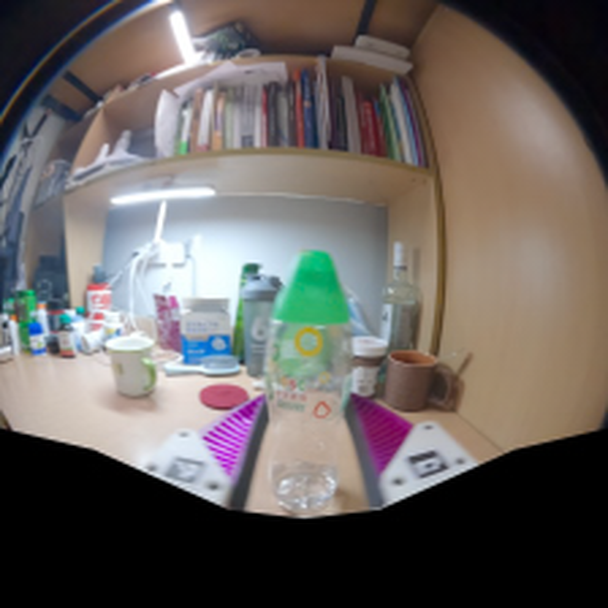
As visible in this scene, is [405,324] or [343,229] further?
[343,229]

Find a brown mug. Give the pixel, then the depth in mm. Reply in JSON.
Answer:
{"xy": [413, 378], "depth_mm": 352}

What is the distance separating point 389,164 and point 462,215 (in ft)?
0.563

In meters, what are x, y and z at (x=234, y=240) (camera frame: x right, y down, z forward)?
(-0.228, -0.206, 0.741)

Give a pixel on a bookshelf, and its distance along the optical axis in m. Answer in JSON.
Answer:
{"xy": [272, 169], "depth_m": 0.441}

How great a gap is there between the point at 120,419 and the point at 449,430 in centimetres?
50.7

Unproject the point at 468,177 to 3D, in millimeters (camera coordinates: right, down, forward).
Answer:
(298, -227, 306)

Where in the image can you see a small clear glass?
[305,489]

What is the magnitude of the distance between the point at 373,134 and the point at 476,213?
0.294 metres

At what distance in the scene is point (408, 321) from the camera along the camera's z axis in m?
0.477

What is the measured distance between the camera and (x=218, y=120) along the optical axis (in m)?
0.387

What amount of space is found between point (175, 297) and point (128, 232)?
0.457 m

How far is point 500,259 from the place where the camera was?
0.260 metres

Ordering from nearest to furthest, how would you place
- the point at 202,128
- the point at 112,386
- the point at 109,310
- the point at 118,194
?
1. the point at 112,386
2. the point at 202,128
3. the point at 118,194
4. the point at 109,310

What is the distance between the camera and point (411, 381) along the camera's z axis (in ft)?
1.162

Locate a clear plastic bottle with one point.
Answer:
[310,348]

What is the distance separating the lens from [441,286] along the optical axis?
1.368 feet

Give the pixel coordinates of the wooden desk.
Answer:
(109, 413)

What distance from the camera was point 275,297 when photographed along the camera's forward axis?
18.58 inches

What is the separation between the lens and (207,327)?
521 mm

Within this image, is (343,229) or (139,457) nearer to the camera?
(139,457)

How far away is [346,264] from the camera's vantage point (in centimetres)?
77.8

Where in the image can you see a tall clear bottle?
[403, 294]
